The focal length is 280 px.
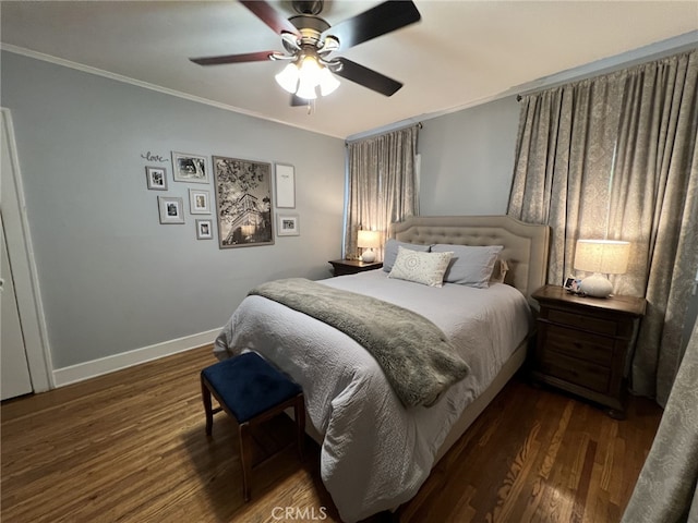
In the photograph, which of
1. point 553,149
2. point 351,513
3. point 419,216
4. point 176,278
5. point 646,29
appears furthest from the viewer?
point 419,216

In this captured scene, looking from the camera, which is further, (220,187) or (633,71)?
(220,187)

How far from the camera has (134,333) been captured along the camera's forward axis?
2619 mm

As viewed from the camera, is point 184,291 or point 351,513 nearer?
point 351,513

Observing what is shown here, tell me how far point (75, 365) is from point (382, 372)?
273cm

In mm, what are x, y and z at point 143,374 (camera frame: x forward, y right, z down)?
(2488, -1824, 1002)

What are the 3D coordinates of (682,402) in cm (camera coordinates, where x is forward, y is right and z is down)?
(66, 78, 33)

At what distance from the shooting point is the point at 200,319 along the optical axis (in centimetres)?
302

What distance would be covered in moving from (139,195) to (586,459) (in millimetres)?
3773

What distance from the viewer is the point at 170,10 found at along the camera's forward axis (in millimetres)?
1587

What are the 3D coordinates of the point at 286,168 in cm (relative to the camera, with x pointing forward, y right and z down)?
(347, -78, -115)

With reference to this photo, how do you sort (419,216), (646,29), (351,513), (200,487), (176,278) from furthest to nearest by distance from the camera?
(419,216), (176,278), (646,29), (200,487), (351,513)

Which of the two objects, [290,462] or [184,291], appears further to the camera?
[184,291]

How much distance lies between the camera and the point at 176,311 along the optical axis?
2840 millimetres

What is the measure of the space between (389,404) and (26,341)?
2.83m

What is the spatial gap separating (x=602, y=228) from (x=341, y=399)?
2398 millimetres

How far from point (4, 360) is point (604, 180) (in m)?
4.72

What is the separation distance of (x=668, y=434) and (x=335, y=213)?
3.72 m

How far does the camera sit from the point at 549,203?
96.0 inches

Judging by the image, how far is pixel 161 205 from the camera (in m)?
2.64

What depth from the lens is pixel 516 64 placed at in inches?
84.4

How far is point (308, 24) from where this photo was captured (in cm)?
154

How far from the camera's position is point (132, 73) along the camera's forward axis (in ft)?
7.53
